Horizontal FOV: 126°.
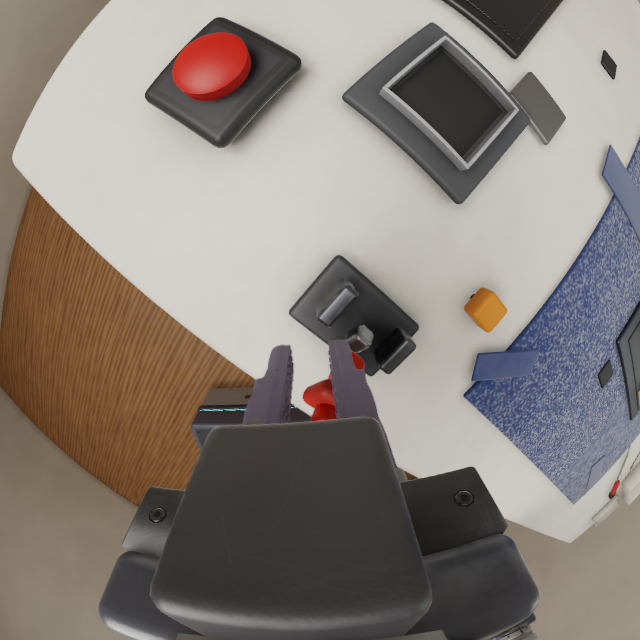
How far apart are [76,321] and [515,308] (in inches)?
58.64

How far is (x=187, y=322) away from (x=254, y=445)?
21.3 cm

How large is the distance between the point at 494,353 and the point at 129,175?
359 millimetres

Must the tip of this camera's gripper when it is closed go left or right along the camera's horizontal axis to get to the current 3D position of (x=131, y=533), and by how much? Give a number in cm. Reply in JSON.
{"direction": "left", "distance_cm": 3.6}

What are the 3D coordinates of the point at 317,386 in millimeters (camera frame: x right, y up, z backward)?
(-1, -36, -155)

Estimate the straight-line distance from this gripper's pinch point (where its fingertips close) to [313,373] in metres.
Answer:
0.08

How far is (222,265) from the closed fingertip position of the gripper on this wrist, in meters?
0.10

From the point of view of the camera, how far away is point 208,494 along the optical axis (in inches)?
1.30

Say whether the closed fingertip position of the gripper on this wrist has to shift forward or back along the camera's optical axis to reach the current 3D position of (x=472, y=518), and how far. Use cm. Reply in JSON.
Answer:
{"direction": "back", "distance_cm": 12.4}

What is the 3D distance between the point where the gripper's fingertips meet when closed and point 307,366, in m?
0.08

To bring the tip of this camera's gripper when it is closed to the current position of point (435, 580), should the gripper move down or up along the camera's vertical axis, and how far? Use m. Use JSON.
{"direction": "down", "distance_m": 0.023}

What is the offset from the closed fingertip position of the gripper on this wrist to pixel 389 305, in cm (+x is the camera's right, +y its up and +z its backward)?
(5.8, 3.2, -4.8)

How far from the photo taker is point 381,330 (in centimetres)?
22.2

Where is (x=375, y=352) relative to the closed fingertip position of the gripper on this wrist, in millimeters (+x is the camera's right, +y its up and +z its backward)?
(47, -4, -45)

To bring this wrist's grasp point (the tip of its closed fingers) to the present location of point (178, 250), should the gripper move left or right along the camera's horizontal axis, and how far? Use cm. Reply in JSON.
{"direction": "left", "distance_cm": 10.7}

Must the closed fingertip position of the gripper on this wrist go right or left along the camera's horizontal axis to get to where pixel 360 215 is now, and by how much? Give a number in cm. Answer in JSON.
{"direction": "right", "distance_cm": 3.5}

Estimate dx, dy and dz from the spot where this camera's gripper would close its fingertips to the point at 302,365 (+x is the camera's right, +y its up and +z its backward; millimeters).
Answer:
(-10, -18, -77)

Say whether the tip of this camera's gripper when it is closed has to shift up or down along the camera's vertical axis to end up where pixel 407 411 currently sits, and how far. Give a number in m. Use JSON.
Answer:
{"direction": "down", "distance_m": 0.068}

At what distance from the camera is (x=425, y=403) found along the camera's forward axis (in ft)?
0.86

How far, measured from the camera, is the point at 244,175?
19.1 cm
